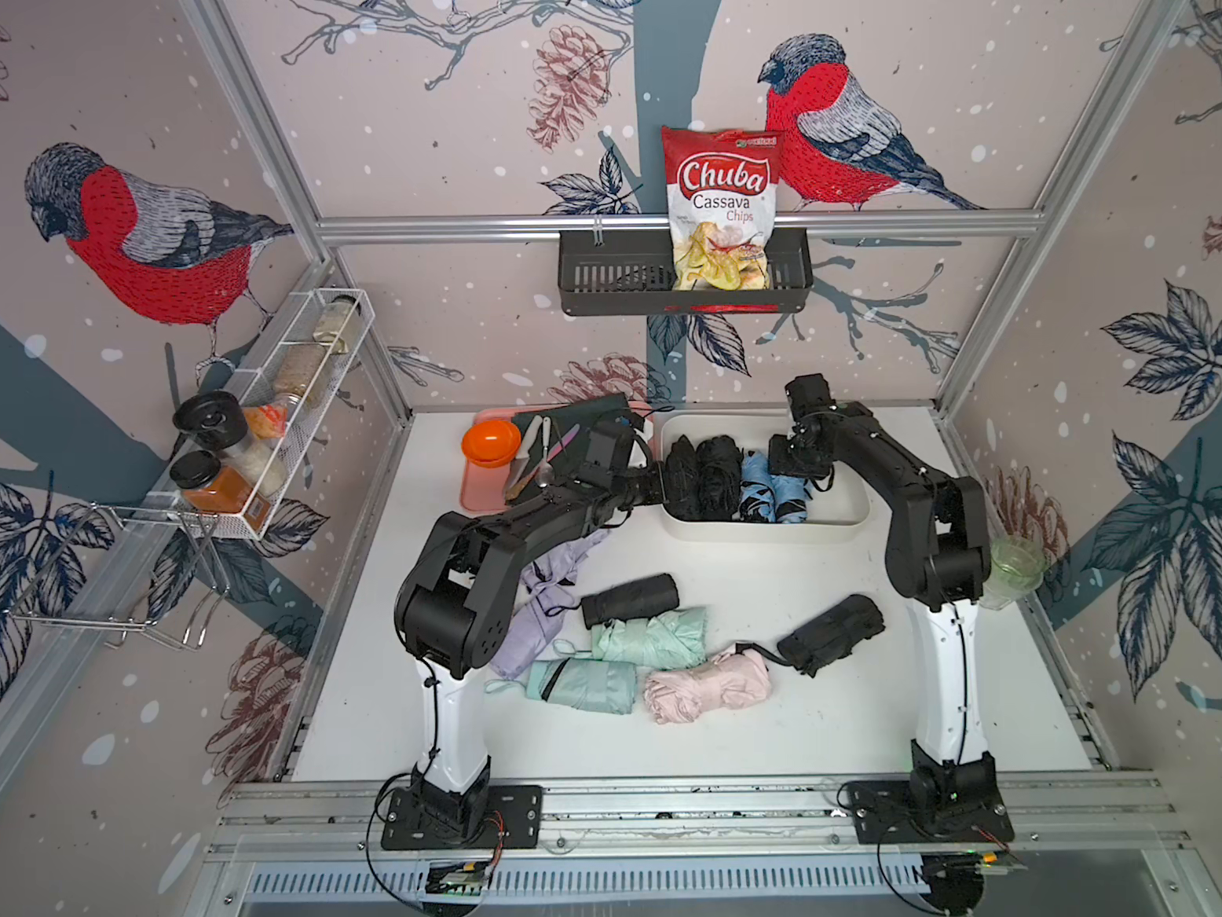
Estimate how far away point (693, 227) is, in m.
0.86
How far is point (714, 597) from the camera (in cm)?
94.1
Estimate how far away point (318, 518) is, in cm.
99.0
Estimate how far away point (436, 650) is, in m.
0.53
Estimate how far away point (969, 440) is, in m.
1.22
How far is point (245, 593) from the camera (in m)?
0.81
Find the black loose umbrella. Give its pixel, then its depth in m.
(722, 477), 1.001 m
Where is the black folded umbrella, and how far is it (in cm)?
(681, 475), 87.5 cm
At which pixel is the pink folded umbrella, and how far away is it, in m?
(737, 676), 0.812 m
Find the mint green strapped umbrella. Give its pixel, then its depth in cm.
(587, 684), 82.8 cm
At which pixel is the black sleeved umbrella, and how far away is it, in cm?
(828, 638), 86.1 cm
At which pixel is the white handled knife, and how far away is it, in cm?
(524, 452), 114.0 cm
